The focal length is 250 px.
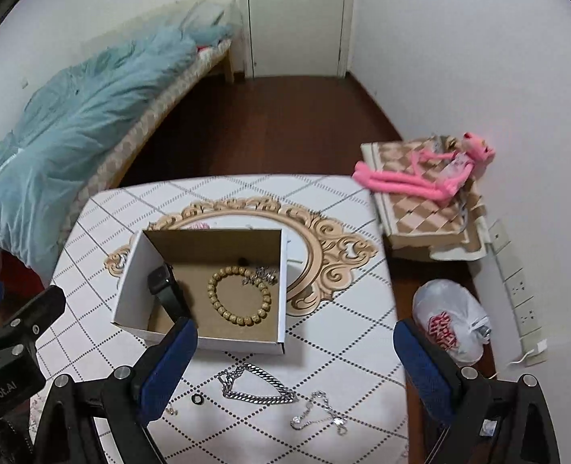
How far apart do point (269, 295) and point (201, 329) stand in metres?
0.092

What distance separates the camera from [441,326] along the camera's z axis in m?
0.509

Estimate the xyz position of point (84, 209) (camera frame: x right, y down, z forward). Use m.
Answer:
(-0.432, -0.058, 0.402)

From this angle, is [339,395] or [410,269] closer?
[339,395]

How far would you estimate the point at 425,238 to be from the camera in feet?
2.021

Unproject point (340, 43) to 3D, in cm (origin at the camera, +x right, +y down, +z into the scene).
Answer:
(47.4, -171.9, 172.9)

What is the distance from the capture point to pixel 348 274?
1.010 feet

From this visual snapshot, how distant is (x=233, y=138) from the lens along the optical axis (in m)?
1.316

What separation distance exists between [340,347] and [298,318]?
5.9 cm

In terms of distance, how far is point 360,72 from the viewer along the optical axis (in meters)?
1.669

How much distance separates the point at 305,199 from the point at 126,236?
0.997 feet

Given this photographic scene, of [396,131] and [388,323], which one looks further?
[396,131]

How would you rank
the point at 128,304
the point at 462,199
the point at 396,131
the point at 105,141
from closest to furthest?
1. the point at 128,304
2. the point at 105,141
3. the point at 462,199
4. the point at 396,131

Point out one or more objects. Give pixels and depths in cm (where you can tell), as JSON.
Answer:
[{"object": "wooden bead bracelet", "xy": [238, 295]}, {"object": "open white cardboard box", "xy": [282, 295], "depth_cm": 21.9}, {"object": "thick silver chain", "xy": [255, 384]}, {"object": "pink plush toy", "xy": [424, 174], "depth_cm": 76.3}, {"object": "white plastic bag", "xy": [449, 323], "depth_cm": 50.0}, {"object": "black watch", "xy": [163, 284], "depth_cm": 24.7}]

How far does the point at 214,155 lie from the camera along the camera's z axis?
1.217 m

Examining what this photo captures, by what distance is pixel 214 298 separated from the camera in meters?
0.283

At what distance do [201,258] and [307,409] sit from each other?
225 millimetres

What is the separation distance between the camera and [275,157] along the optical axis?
119.0 centimetres
